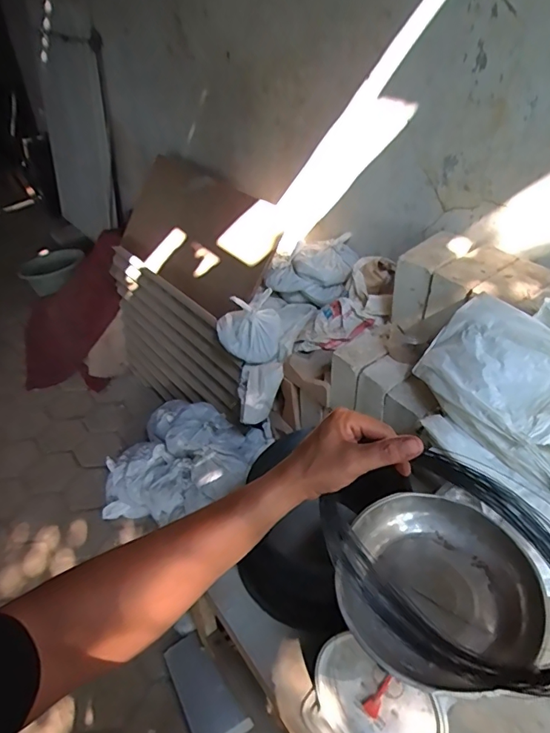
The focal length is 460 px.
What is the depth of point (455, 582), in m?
0.553
